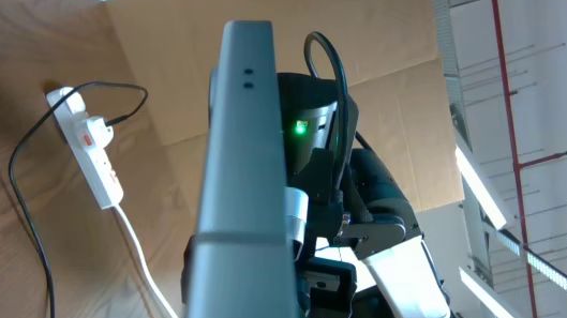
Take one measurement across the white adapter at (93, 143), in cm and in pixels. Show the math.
Actual span ≈ 19.1 cm
Edges: (70, 96), (121, 198)
Apparent span = √((121 - 70)² + (198 - 96)²) = 114 px
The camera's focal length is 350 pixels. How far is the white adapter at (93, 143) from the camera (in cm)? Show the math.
Distance = focal length × actual span / apparent span = 350 × 19.1 / 114 = 58.6 cm
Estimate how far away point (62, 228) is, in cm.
48.1
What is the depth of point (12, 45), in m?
0.492
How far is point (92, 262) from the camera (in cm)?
52.3
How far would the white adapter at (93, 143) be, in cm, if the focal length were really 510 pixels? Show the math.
Distance = focal length × actual span / apparent span = 510 × 19.1 / 114 = 85.4 cm
